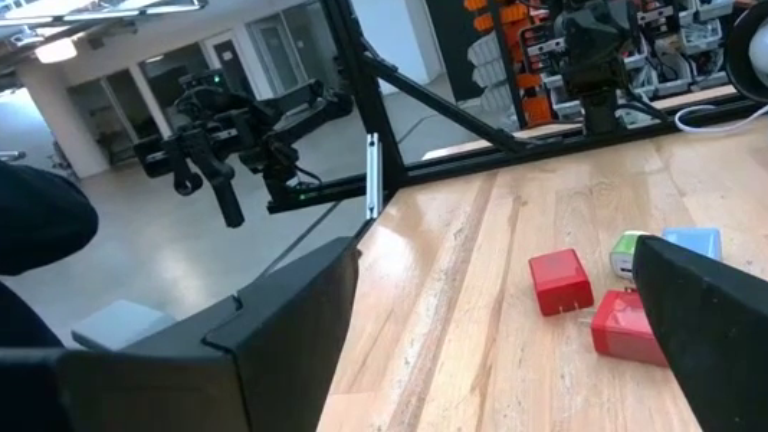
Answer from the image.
The width of the red block at pixel <557, 272> is 0.042 metres.
The depth of the blue block at pixel <701, 239> is 0.378 metres.
